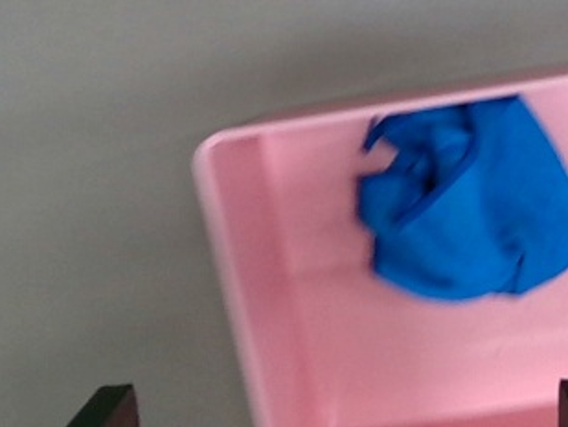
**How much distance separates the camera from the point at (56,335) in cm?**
50.4 centimeters

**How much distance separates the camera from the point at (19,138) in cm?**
46.6 centimeters

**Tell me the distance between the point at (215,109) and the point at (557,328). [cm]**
26.0 centimeters

